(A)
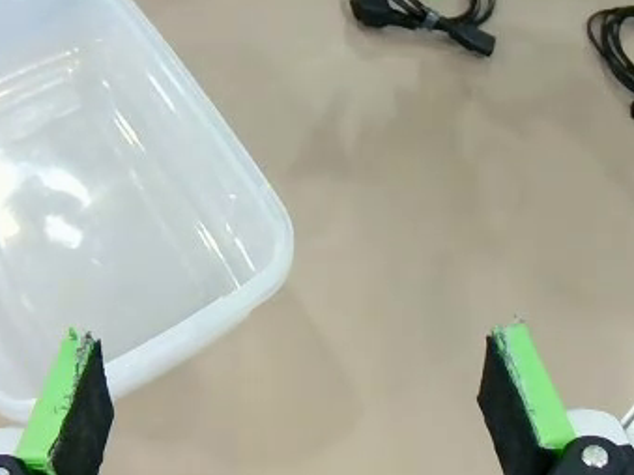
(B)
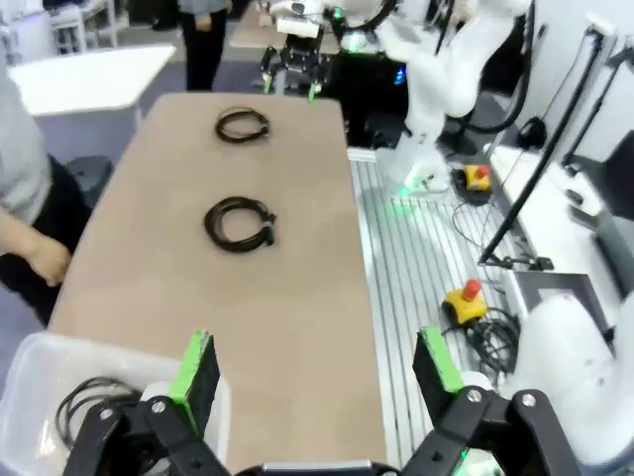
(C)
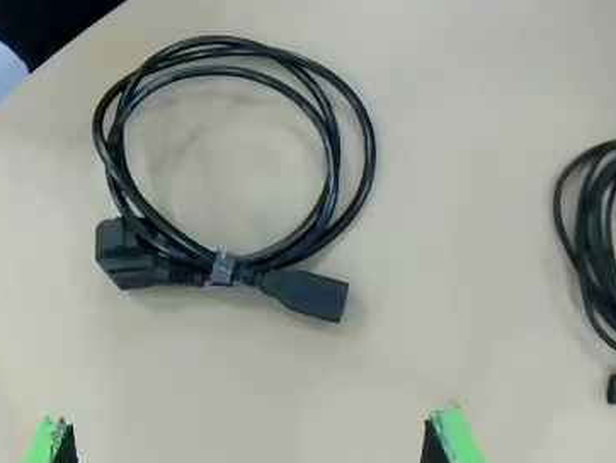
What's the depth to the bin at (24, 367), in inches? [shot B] 14.7 inches.
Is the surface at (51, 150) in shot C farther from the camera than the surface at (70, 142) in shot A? No.
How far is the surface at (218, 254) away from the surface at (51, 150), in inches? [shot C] 5.9 inches.
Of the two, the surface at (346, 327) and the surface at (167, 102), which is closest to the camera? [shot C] The surface at (346, 327).
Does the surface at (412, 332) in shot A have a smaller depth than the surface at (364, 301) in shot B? Yes.
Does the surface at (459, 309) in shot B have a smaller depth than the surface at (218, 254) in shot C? No.
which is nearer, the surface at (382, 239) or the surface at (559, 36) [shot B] The surface at (382, 239).
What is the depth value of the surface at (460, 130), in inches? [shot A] 23.5 inches.
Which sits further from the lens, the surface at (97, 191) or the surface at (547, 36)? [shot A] The surface at (547, 36).
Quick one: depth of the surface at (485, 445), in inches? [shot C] 12.4 inches.
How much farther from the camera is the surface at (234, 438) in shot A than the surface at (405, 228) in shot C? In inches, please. 3.7 inches.
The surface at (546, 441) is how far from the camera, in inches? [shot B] 2.7 inches.
